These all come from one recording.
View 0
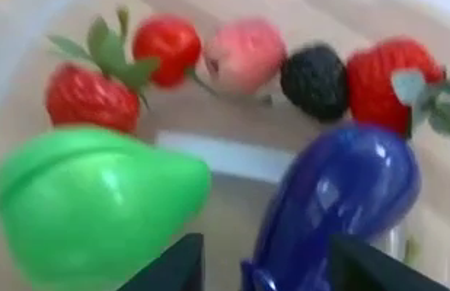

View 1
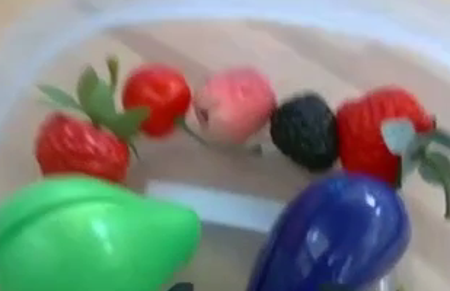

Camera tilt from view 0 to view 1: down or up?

up

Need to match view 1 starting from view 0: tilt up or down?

up

